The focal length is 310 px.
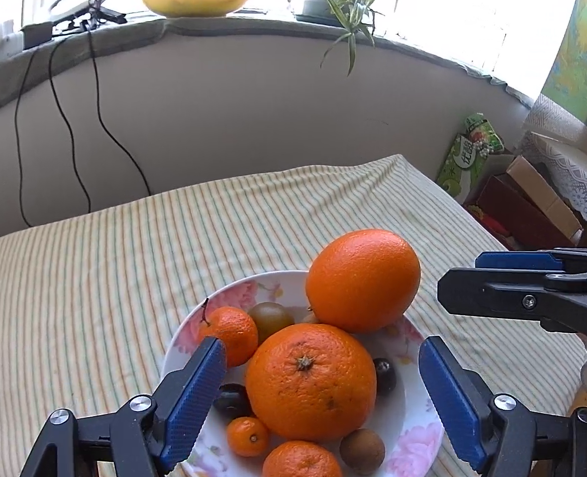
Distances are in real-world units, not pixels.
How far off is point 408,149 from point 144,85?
23.06 inches

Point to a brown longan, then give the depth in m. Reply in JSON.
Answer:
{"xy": [362, 451], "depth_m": 0.132}

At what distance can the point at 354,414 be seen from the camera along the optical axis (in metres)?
0.13

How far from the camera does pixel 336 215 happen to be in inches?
13.50

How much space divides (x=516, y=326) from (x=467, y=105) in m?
0.65

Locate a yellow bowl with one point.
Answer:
(198, 0)

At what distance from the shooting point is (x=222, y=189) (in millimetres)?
351

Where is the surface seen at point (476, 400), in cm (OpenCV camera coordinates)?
(4.9, 4.4, 6.4)

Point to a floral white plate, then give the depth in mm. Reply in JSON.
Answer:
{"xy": [409, 432], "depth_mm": 151}

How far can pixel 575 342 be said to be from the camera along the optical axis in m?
0.23

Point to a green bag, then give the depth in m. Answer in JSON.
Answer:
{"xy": [470, 151], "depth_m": 0.690}

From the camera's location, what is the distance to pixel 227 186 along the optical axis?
14.11 inches

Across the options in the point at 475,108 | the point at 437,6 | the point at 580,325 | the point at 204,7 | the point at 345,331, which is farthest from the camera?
the point at 475,108

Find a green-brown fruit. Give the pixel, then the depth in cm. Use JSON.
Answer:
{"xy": [271, 319], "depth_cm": 19.0}

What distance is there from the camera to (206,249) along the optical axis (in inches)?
11.08

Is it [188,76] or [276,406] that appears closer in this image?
[276,406]

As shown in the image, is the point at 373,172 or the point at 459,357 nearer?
the point at 459,357

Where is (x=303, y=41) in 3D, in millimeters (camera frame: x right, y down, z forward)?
(9, -321, 429)

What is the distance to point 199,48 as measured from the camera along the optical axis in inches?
14.68

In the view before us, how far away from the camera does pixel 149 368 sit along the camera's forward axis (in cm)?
18.7

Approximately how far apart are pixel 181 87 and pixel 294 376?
1.397 feet

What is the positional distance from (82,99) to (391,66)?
541mm
